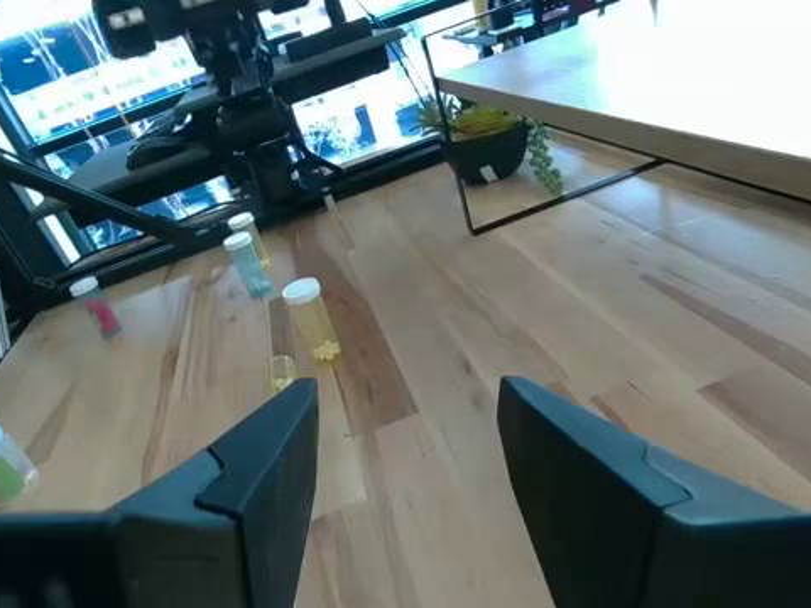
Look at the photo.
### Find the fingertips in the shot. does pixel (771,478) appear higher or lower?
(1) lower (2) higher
1

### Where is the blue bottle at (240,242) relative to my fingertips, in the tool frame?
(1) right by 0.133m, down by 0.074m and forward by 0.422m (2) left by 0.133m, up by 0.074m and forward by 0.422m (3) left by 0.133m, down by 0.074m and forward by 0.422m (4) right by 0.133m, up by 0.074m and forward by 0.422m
3

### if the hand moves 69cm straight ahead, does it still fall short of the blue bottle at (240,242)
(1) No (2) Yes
1

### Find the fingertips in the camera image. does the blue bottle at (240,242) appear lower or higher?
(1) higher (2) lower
1

